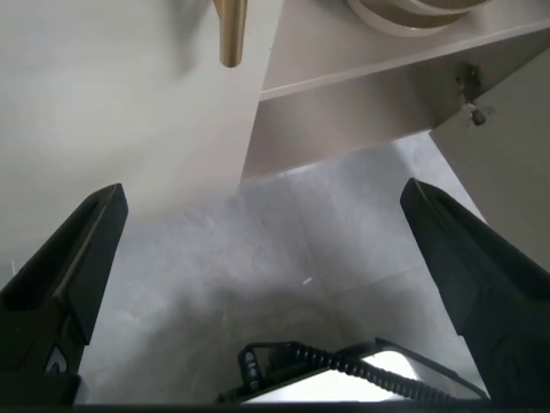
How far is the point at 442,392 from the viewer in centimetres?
50.0

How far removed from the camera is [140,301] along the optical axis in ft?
2.166

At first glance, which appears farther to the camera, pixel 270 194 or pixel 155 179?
pixel 270 194

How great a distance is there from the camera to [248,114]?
34.1cm

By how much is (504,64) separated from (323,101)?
257mm

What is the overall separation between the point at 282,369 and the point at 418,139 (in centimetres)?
55.2

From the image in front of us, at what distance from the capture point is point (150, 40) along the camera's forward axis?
19.8 centimetres

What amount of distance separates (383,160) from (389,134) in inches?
4.98

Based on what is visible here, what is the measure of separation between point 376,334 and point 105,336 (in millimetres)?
502

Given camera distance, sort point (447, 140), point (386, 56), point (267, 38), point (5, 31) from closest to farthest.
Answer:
point (5, 31), point (267, 38), point (386, 56), point (447, 140)

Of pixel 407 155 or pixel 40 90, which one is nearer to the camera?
pixel 40 90

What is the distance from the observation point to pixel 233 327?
2.243 feet

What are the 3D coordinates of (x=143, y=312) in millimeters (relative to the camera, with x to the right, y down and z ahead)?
(-239, 193, 658)

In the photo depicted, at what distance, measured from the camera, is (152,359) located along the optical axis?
2.132 feet

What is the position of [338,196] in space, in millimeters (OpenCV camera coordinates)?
(124, -19, 765)

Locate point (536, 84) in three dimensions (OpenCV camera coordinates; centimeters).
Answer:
(32.3, -15.1, 49.6)

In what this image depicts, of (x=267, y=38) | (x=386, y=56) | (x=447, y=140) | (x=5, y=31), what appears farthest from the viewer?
(x=447, y=140)

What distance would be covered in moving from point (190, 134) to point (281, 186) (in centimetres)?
42.8

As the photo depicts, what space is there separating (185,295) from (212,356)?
12.0 centimetres

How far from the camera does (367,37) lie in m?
0.377

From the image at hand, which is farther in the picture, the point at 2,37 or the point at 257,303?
the point at 257,303

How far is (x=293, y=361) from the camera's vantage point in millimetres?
526

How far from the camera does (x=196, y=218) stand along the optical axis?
70.4 cm
